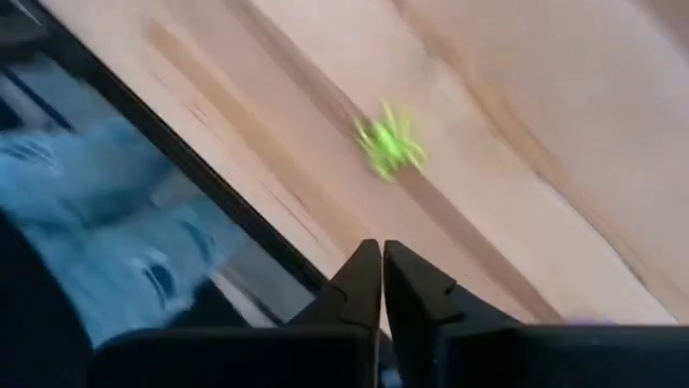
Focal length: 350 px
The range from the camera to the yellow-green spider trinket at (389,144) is 5.9 inches.
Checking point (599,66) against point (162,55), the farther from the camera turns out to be point (162,55).
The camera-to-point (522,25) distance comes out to 4.4 inches.
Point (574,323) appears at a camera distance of 6.2 inches.
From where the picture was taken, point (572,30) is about 4.2 inches away.
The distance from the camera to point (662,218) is 4.8 inches.
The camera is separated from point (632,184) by 4.8 inches.
